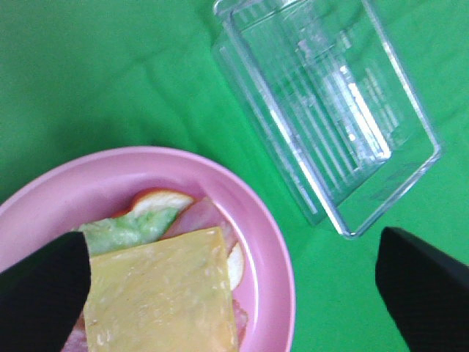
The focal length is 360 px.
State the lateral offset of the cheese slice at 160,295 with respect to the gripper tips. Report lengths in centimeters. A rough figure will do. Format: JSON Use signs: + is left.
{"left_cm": 4}
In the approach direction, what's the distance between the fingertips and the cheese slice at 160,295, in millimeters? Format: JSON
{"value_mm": 74}
